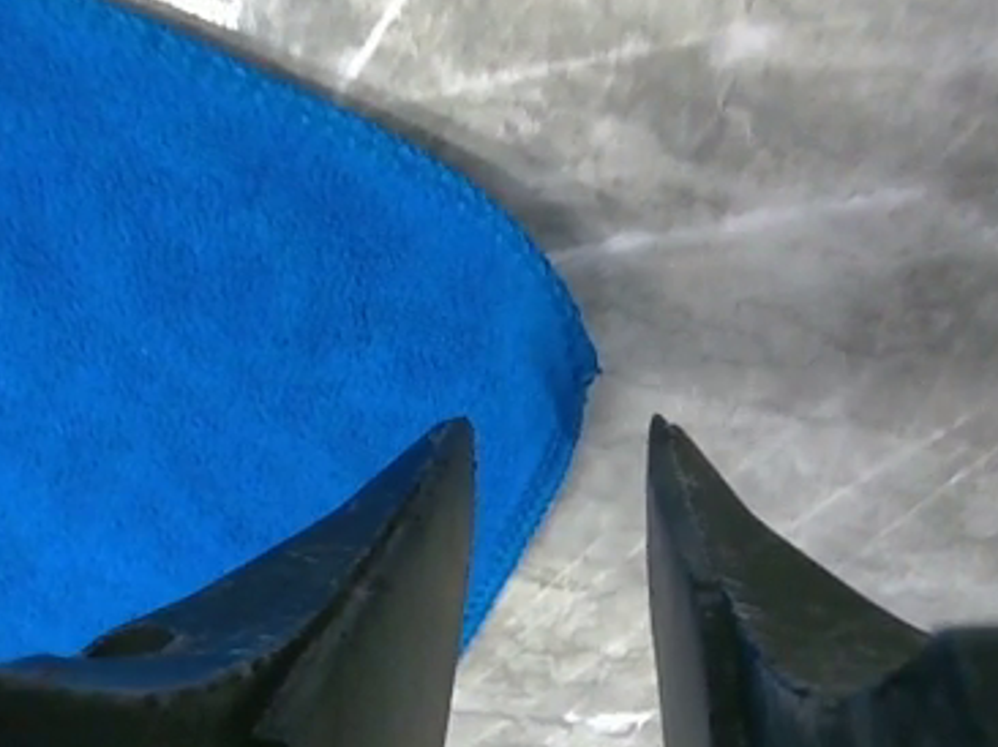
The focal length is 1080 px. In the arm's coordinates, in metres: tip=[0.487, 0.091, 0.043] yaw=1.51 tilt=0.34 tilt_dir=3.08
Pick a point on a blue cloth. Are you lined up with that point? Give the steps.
Blue cloth: pixel (77, 306)
Going straight down, the gripper lands at: (562, 349)
Gap right in the image ≈ -0.075 m
Gap up in the image ≈ 0.008 m
Image right, in the arm's axes = (cos(yaw), sin(yaw)) = (cos(1.51), sin(1.51)) = (0.061, 0.998)
Image up, in the arm's axes = (-sin(yaw), cos(yaw)) = (-0.998, 0.061)
Move = gap right × image right + gap up × image up = -0.075 × (0.061, 0.998) + 0.008 × (-0.998, 0.061) = (-0.013, -0.074) m
New position = tip + move = (0.487, 0.091) + (-0.013, -0.074) = (0.474, 0.017) m
Distance to move = √((-0.013)² + (-0.074)²) = 0.075 m
Lined up (within 0.02 m)? 0.075 ≥ 0.02, so no
